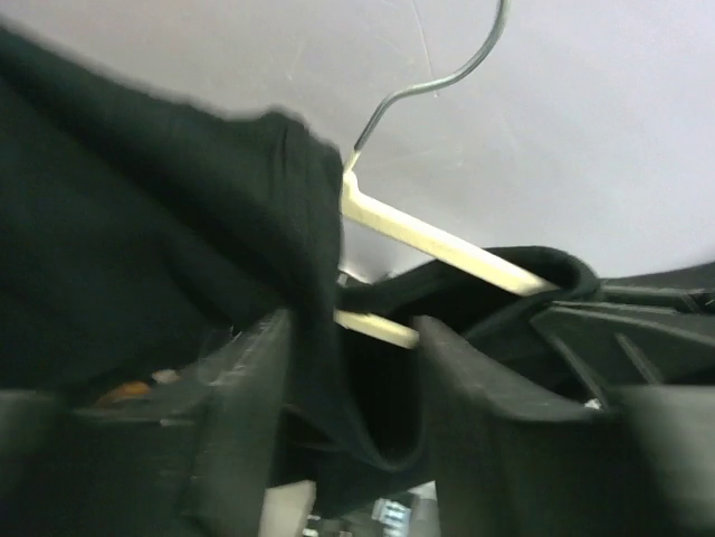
From the camera's viewpoint, the farther of point column 403, row 255 and point column 613, row 311 is point column 403, row 255.
The distance between the lens and point column 493, row 280 is 172 mm.
The camera sees point column 587, row 360 at a depth of 192 mm.
The range from the camera to point column 437, row 49 is 463 mm.
Point column 488, row 171 is at a depth of 559 mm.
From the lens, point column 536, row 107 is about 480 mm away.
